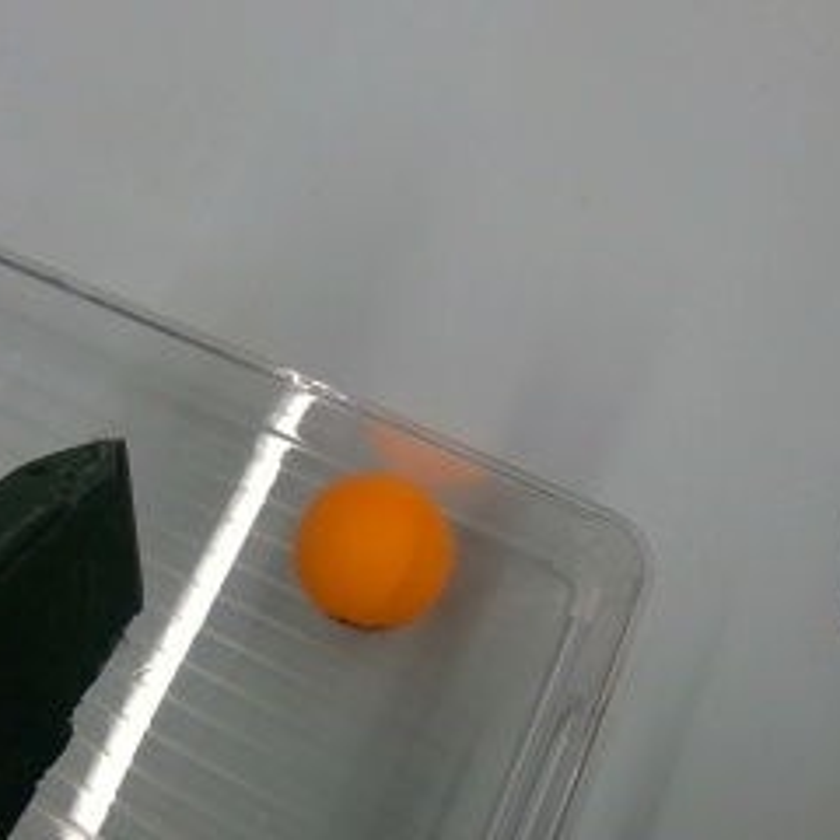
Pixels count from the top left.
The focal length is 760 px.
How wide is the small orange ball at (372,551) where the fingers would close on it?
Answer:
3.9 cm
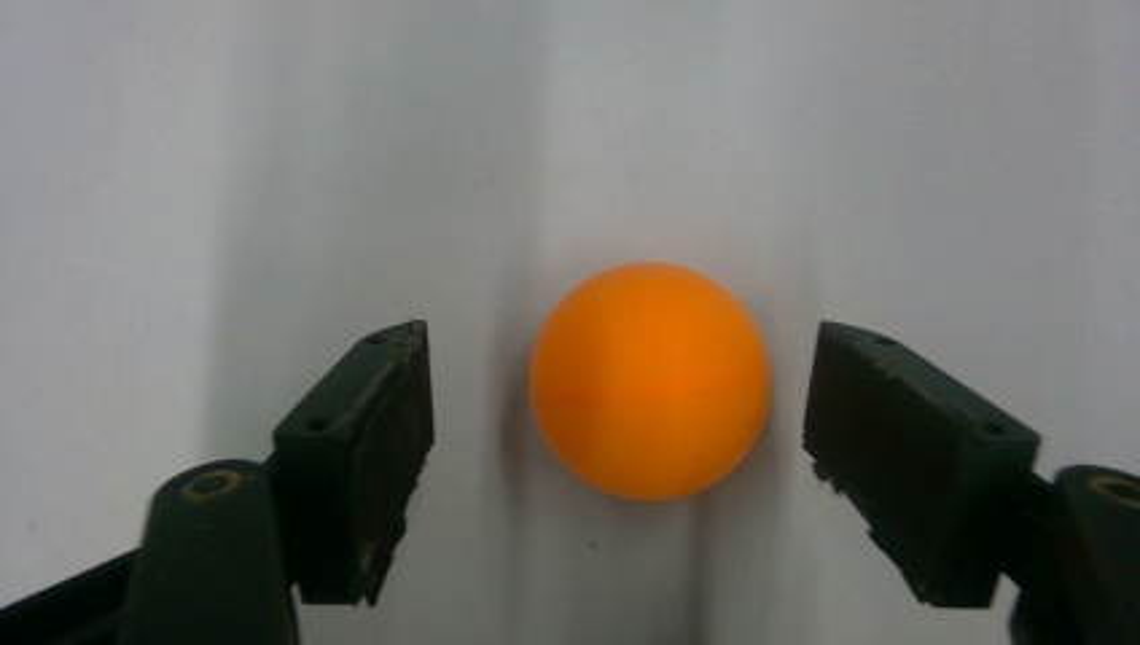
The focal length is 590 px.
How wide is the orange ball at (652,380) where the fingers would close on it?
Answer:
3.8 cm
